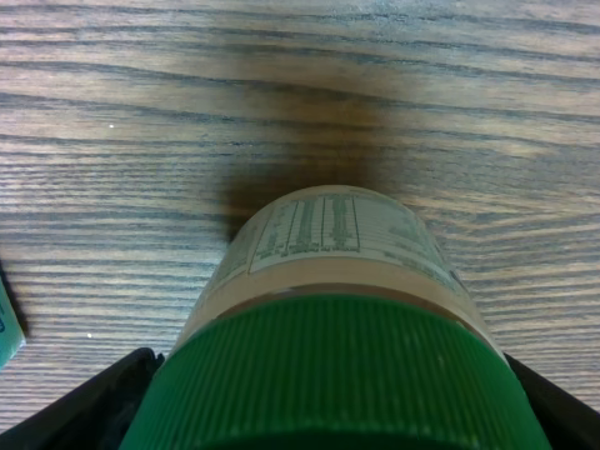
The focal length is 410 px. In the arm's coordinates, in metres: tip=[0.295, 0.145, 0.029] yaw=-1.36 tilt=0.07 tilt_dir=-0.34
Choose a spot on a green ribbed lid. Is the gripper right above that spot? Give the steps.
Green ribbed lid: pixel (331, 370)
Spot straight below the gripper: (328, 290)
Gap right in the picture ≈ -0.001 m
Gap up in the picture ≈ 0.028 m (as if seen from straight overhead; perspective puts the point's pixel below the landing spot)
Picture right, in the arm's axes = (cos(yaw), sin(yaw)) = (cos(-1.36), sin(-1.36)) = (0.209, -0.978)
Picture up, in the arm's axes = (-sin(yaw), cos(yaw)) = (0.978, 0.209)
Move = gap right × picture right + gap up × picture up = -0.001 × (0.209, -0.978) + 0.028 × (0.978, 0.209) = (0.027, 0.007) m
New position = tip + move = (0.295, 0.145) + (0.027, 0.007) = (0.322, 0.152) m
Length of the move = √(0.027² + 0.007²) = 0.028 m
Lined up (within 0.02 m)? 0.028 ≥ 0.02, so no
